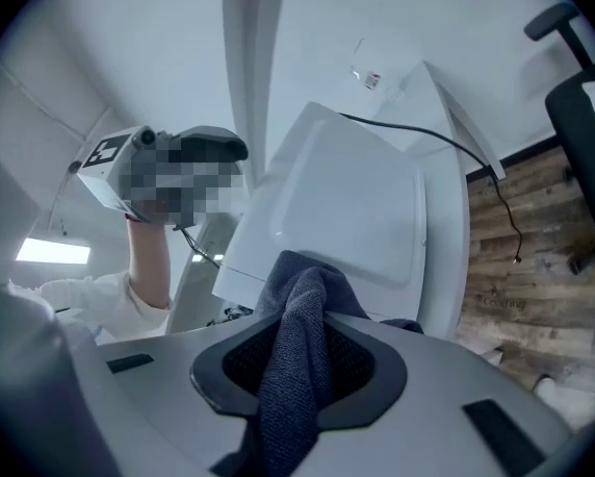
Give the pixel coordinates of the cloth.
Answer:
(303, 277)

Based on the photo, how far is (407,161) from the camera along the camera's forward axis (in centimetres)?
22.5

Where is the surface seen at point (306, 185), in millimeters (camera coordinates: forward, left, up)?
(177, -10, 61)

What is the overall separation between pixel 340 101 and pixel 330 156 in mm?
750

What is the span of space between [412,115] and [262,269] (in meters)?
0.56

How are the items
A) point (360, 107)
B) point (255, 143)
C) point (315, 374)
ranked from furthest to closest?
point (255, 143)
point (360, 107)
point (315, 374)

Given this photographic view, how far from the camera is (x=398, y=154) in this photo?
223mm

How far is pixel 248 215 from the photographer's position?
0.16m

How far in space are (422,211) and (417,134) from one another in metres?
0.25

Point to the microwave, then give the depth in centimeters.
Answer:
[353, 204], 18.4 centimeters

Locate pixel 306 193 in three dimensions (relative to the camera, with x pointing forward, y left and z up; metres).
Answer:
(0.175, -0.010, 0.052)

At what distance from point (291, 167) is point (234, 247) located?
0.372 ft

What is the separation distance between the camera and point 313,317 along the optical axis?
0.09 metres

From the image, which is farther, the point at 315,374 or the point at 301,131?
the point at 301,131

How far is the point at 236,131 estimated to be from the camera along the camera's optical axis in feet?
2.97

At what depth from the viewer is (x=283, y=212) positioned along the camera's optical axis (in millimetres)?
167

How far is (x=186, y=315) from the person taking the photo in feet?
10.54

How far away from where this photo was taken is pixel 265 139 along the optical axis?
1106 mm

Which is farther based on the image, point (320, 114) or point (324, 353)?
point (320, 114)
